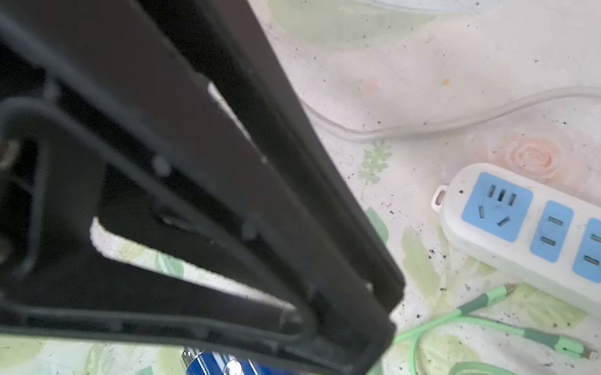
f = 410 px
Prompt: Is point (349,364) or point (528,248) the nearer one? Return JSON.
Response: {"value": "point (349,364)"}

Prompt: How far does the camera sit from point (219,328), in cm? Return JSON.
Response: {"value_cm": 8}

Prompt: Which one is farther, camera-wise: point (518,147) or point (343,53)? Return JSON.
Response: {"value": "point (343,53)"}

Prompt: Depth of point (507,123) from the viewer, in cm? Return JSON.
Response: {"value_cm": 29}

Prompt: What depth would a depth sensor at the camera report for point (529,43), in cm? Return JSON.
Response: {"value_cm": 31}

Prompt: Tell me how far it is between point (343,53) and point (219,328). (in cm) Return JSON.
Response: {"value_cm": 31}

